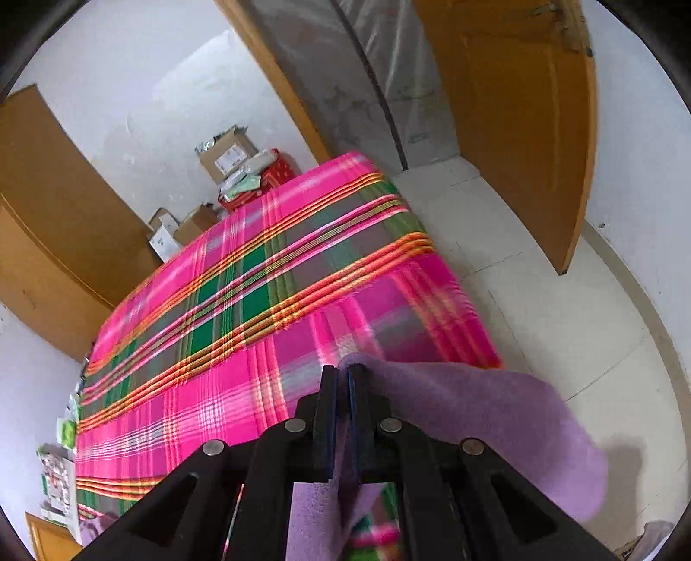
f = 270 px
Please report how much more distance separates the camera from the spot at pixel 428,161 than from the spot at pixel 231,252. 110.4 cm.
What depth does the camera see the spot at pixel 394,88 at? 105.7 cm.
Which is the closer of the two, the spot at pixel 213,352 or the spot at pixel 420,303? The spot at pixel 420,303.
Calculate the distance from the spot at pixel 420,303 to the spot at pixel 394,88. 146.9 cm.
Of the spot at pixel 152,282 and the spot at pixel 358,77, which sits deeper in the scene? The spot at pixel 358,77.
